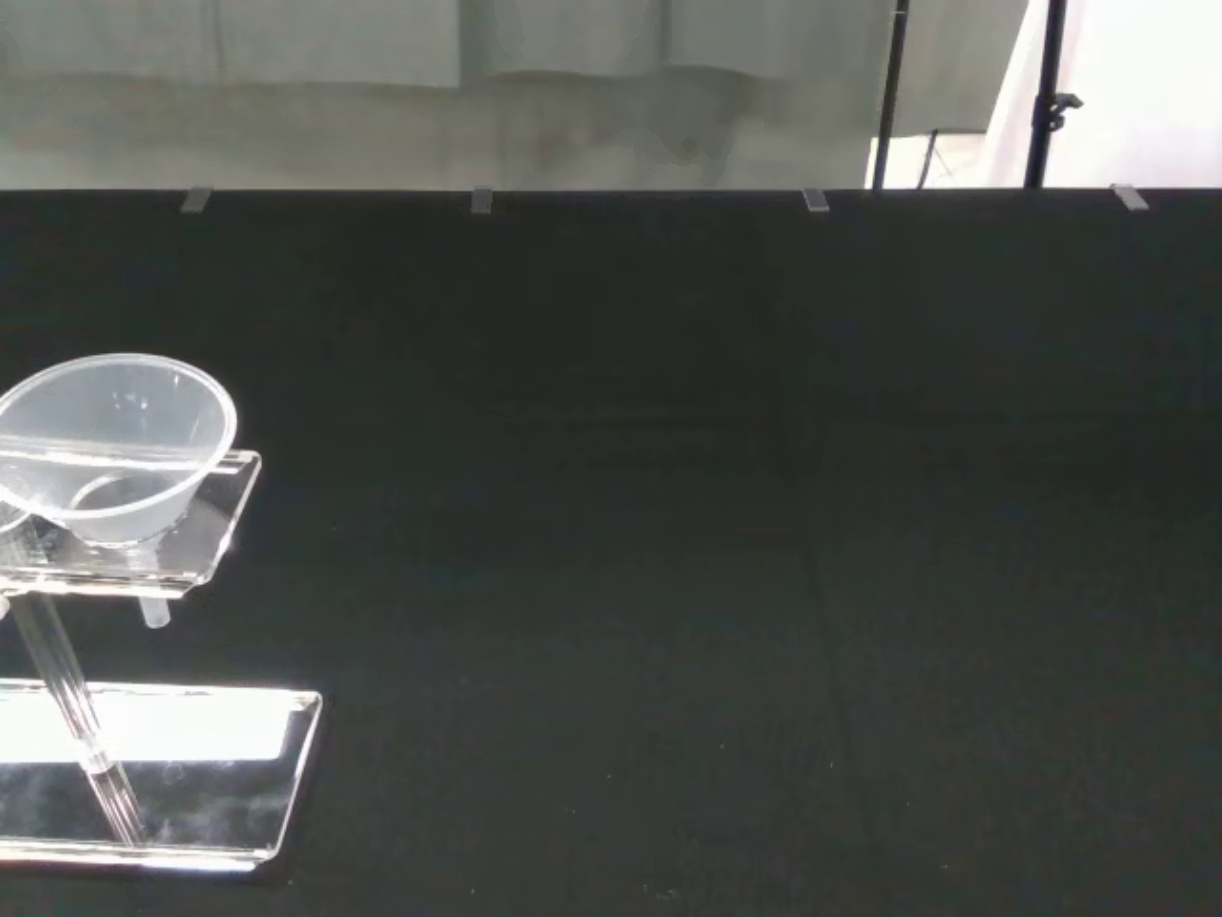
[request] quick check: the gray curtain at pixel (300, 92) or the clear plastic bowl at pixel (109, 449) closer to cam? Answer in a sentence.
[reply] The clear plastic bowl is closer.
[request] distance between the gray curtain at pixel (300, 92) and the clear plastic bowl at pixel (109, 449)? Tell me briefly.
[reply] About 0.917 m apart.
